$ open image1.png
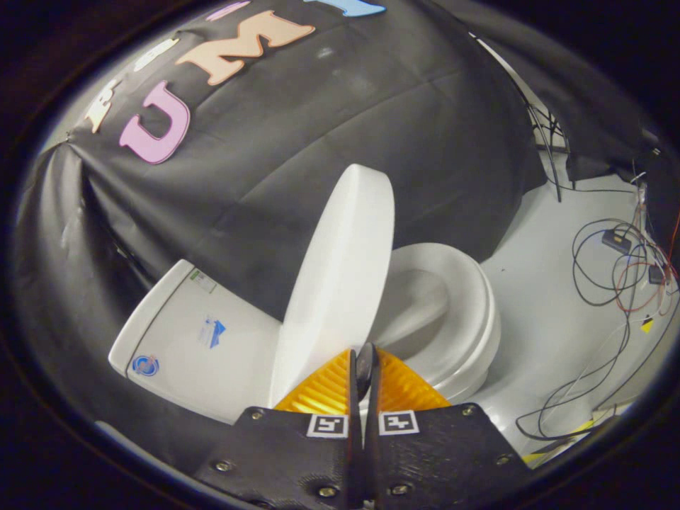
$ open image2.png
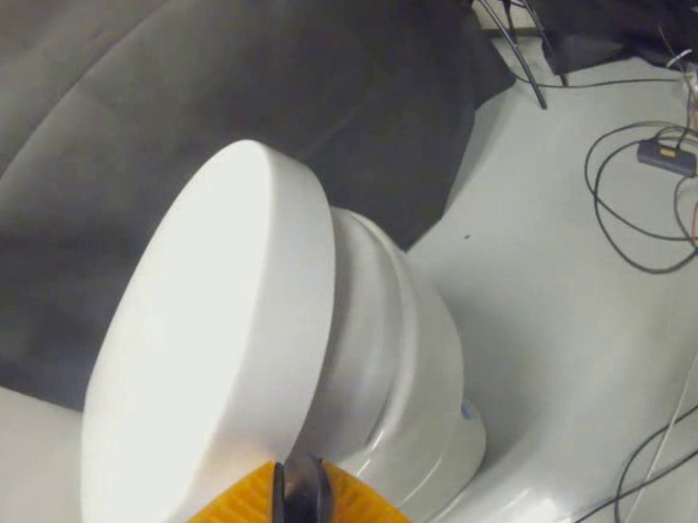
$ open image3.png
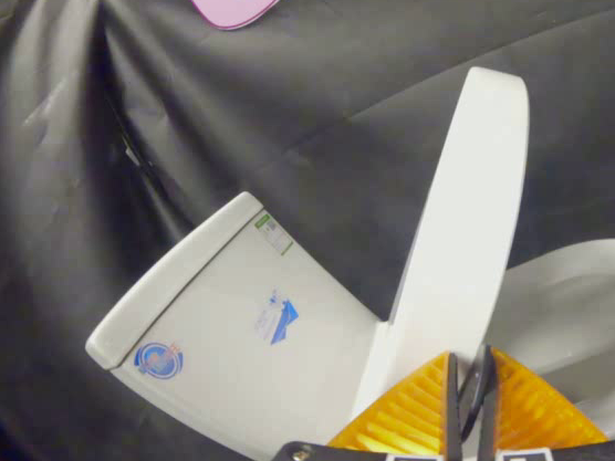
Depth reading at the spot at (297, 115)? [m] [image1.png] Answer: 0.492
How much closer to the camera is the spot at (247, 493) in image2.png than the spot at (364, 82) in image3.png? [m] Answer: 0.495
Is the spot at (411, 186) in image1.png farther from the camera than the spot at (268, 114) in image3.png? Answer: no
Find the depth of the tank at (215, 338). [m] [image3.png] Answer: 0.367
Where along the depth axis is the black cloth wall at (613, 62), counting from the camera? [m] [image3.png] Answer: 0.363
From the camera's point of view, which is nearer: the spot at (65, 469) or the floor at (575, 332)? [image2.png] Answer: spot at (65, 469)
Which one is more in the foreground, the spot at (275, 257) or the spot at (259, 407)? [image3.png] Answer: spot at (259, 407)
